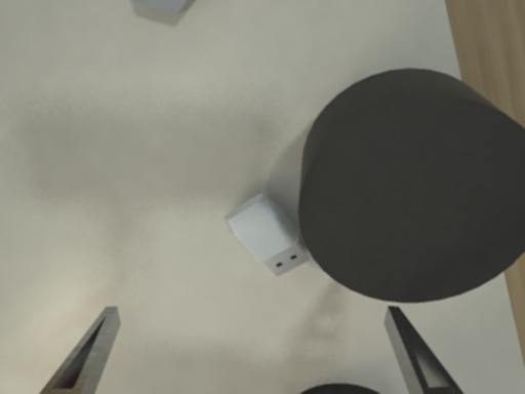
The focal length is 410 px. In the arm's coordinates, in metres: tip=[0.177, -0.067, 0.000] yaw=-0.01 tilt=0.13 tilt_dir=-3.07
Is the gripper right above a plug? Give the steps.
Plug: at (268, 234)
Spot straight below the gripper: (265, 249)
Error right in the image ~ 0.001 m
Error up in the image ~ 0.006 m
Image right, in the arm's axes = (cos(yaw), sin(yaw)) = (cos(-0.01), sin(-0.01)) = (1.000, -0.010)
Image up, in the arm's axes = (-sin(yaw), cos(yaw)) = (0.010, 1.000)
Move = error right * image right + error up * image up = 0.001 * (1.000, -0.010) + 0.006 * (0.010, 1.000) = (0.001, 0.006) m
New position = tip + move = (0.177, -0.067) + (0.001, 0.006) = (0.178, -0.061) m
Length of the move = sqrt(0.001**2 + 0.006**2) = 0.006 m
Lined up (within 0.02 m)? 0.006 < 0.02, so yes
